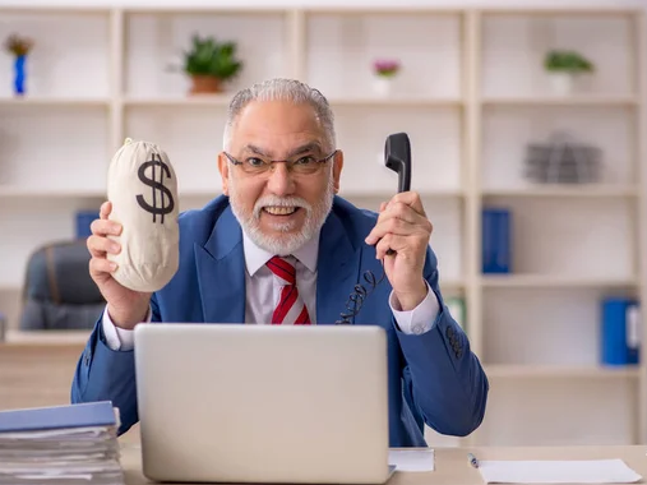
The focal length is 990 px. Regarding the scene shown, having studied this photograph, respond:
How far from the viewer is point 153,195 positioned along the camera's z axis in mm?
1384

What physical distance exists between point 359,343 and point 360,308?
63cm

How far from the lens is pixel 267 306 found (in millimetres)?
2018

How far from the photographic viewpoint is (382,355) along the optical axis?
1.35 metres

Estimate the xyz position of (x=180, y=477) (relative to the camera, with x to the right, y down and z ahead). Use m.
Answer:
(-0.20, 0.33, 1.39)

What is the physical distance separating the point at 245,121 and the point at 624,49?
3.45 meters

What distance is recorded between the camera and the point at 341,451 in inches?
53.6

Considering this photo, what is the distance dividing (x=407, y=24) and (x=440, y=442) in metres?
2.04

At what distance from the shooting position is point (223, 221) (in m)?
2.07

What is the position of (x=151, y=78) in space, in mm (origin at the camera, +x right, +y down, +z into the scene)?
(-837, -797, 4829)

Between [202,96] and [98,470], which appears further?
[202,96]

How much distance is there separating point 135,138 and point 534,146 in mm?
1911

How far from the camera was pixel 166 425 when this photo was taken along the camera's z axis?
4.49 ft

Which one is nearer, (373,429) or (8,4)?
(373,429)

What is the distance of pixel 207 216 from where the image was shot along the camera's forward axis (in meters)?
2.08

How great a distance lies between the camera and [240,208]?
1993mm

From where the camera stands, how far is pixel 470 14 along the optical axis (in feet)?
15.2

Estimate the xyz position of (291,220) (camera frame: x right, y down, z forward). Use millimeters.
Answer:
(-63, -44, 1972)

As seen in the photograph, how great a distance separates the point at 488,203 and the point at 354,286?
3006mm

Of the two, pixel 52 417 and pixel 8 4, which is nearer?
pixel 52 417

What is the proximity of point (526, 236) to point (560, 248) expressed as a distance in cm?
18
